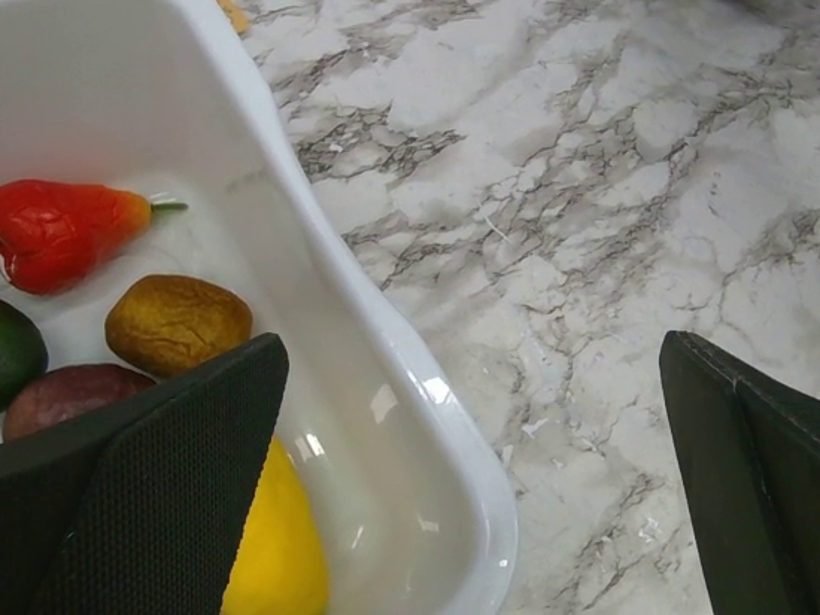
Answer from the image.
**Determine the axial distance between the fingertips and the red pepper seen at (52, 227). In cm, please. No need to be exact.**
13cm

**Is the white tub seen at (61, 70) still farther away than 30cm along the line the tool tip is pointing? Write 1 for yes and 0 for no.**
0

**Which side of the fingers is the red pepper seen at (52, 227) on, and how far over in cm? No need to be exact.**
left: 21cm

**Where does the white tub sit, left or right, with respect to the gripper?**
left

